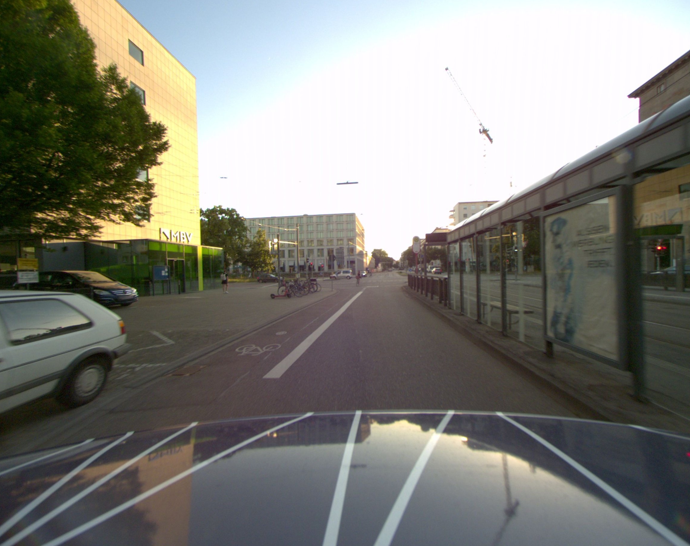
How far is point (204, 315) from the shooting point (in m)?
10.8

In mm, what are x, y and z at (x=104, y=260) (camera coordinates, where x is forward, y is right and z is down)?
(21008, -17534, -914)

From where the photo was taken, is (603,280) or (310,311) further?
(310,311)

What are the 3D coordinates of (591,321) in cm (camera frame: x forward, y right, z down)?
(296, 281, 56)

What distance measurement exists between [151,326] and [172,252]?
14.8 m

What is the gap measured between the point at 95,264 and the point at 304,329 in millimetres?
20549

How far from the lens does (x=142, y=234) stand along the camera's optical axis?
23.6 metres

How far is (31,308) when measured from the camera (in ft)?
10.7

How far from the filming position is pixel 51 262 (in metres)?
17.8

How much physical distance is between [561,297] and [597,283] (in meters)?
0.63

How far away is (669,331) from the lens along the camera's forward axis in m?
6.35

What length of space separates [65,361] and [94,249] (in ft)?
72.7

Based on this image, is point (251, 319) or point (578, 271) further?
point (251, 319)

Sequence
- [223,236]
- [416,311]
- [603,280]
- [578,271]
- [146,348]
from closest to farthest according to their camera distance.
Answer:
[603,280] < [578,271] < [146,348] < [416,311] < [223,236]

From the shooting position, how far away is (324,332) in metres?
7.63

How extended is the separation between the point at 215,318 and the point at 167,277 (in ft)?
41.9

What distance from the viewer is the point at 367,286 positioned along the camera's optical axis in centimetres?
2695

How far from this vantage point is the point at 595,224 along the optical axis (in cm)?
288

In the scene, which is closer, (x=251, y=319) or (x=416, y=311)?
(x=251, y=319)

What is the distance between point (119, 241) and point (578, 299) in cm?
2729

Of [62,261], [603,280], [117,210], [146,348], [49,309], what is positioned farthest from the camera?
[62,261]

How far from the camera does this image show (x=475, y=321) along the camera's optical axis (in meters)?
7.57

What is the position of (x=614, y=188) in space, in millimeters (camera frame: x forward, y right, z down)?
(2681, 2791, -870)
